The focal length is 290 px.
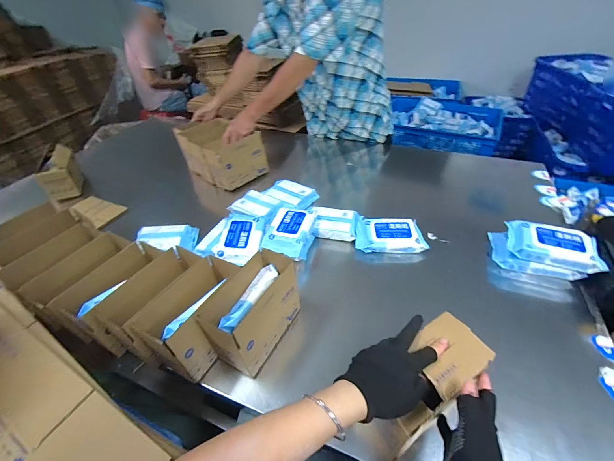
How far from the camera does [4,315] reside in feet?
1.773

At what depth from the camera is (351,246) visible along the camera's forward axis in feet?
2.613

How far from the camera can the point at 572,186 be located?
1.502 m

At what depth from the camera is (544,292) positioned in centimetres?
68.1

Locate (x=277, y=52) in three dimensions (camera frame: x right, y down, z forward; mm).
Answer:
(-121, -731, 1189)

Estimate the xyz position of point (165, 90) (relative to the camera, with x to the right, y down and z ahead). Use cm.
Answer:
(-118.8, -116.5, 241.5)

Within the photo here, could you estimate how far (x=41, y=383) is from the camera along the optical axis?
0.449 metres

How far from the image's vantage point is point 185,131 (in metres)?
1.066

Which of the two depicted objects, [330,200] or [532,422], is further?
[330,200]

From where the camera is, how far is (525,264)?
2.273 feet

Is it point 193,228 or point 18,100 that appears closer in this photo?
point 193,228

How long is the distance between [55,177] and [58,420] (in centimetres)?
88.7

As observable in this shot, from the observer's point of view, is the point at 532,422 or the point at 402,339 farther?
the point at 532,422

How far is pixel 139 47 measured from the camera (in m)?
2.233

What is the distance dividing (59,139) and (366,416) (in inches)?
94.31

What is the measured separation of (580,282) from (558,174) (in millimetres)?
1965

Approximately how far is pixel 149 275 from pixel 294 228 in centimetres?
34.0

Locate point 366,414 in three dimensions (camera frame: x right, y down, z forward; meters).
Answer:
(0.066, 0.204, 0.320)

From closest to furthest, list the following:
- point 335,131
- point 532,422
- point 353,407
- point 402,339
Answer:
point 353,407 → point 402,339 → point 532,422 → point 335,131

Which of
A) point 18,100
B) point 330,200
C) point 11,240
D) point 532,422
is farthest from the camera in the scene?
point 18,100

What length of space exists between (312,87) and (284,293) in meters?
0.960

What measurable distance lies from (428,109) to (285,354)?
8.365 ft

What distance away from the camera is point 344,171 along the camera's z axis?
1.367 meters
